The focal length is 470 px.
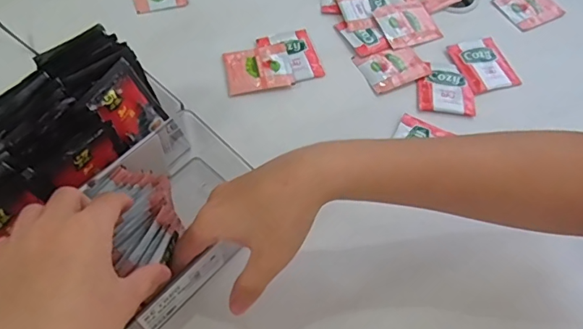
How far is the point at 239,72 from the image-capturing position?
1.778 feet

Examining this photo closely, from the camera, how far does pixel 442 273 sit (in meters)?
0.433

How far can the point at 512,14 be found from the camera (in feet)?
2.019

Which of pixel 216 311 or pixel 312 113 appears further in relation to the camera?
pixel 312 113

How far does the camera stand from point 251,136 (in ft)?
1.655

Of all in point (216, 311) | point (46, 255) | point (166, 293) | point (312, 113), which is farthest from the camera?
point (312, 113)

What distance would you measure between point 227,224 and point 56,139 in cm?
17.1

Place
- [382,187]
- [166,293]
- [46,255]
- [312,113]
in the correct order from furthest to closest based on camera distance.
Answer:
[312,113], [166,293], [382,187], [46,255]

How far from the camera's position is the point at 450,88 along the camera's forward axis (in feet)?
1.785

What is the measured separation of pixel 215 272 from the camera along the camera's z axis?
1.392 ft

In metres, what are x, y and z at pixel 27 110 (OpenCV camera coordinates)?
(-0.217, -0.045, 0.389)

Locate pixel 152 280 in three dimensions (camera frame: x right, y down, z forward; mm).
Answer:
(-96, 80, 331)

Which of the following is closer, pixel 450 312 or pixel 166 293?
pixel 166 293

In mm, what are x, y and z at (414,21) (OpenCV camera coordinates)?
(155, -181, 590)

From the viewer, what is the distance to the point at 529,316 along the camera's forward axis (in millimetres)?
418

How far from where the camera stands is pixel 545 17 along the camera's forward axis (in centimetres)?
61.4

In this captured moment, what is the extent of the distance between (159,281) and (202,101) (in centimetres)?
24.3

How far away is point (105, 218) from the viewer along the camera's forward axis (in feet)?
0.991

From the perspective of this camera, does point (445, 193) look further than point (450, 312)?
No

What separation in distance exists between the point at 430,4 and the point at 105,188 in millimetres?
484

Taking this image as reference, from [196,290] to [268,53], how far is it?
28.8 cm

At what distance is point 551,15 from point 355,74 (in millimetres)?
289

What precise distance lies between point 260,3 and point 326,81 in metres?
0.150
